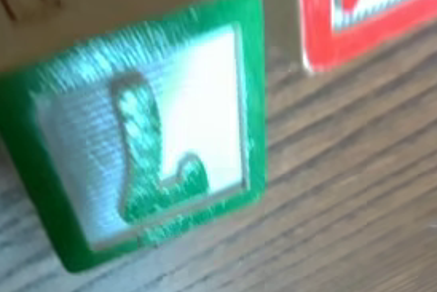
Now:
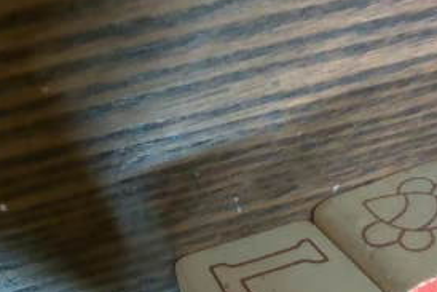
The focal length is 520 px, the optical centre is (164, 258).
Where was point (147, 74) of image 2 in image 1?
out of view
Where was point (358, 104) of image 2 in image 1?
out of view
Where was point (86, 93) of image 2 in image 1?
out of view
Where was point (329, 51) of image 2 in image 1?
out of view
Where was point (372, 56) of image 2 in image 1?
out of view
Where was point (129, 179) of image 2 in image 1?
out of view
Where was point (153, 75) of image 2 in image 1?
out of view
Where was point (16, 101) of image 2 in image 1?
out of view
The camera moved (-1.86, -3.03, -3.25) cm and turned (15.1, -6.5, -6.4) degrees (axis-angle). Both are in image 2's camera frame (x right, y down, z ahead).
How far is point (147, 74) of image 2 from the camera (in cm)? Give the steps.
Same point in image 1: out of view, so can't triangulate
Depth by eye: about 8.2 cm
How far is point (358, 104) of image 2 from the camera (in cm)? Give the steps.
Same point in image 1: out of view, so can't triangulate
Depth by eye: about 9.3 cm
